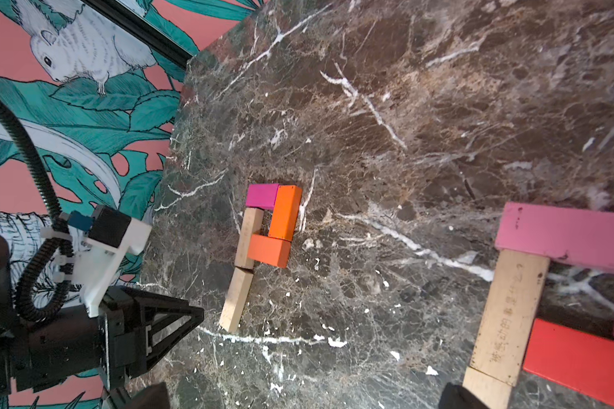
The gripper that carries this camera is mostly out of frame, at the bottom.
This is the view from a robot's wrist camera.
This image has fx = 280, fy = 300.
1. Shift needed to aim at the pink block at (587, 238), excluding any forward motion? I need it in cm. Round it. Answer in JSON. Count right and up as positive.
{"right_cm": 16, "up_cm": 2}
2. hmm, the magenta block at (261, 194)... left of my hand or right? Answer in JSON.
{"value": "left"}
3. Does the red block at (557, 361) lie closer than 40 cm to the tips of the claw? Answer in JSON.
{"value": true}
